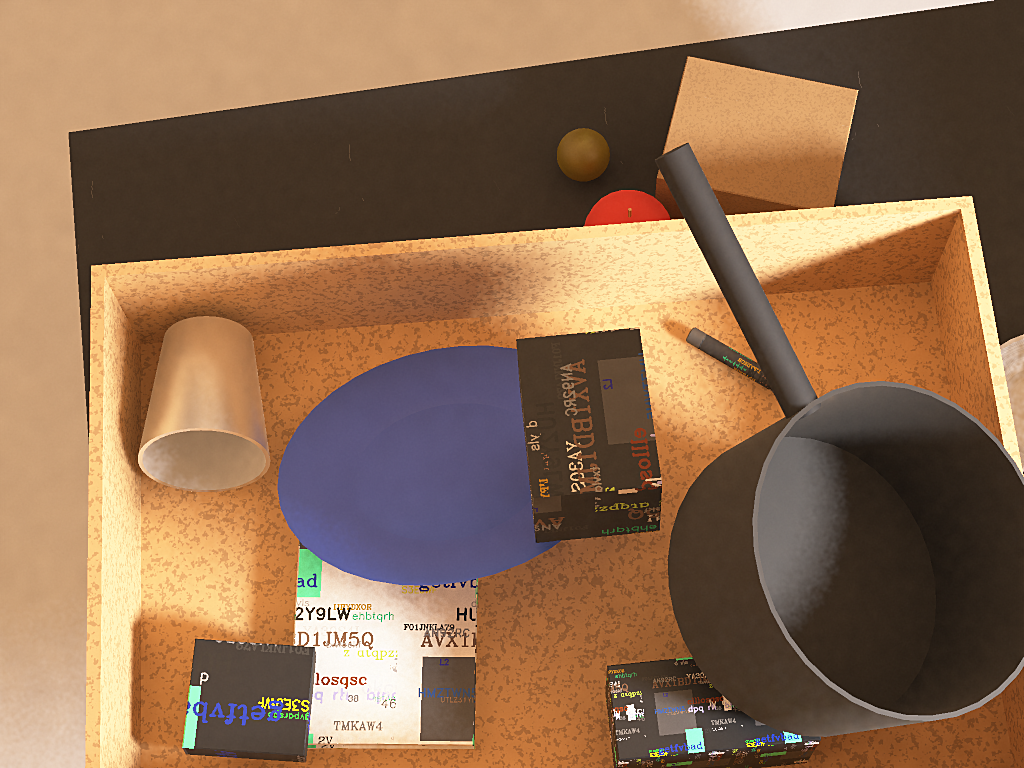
camera to the pot at x=844, y=537 distance pls
I need it in m.
Answer:
1.21 m
What's farther from the viewpoint: the point at x=1022, y=531 or the box at x=760, y=137?
Answer:
The box at x=760, y=137
Find the depth of the cup at x=209, y=398. I need it in m.
Answer:
1.28 m
Please tell me the depth of the point at x=631, y=461 as seen from the camera. I need it in m.
Answer:
1.17 m
What's the camera's distance to the point at x=980, y=509? I need it in m.
Answer:
1.17 m
what is distance between the box at x=760, y=137 and the point at x=631, y=461
I need it in m.
Answer:
0.31 m
depth of the point at x=709, y=718
I need it in m.
Answer:
1.19 m
Of the two, the point at x=731, y=23 and the point at x=600, y=215, which is closest to the camera?
Answer:
The point at x=600, y=215
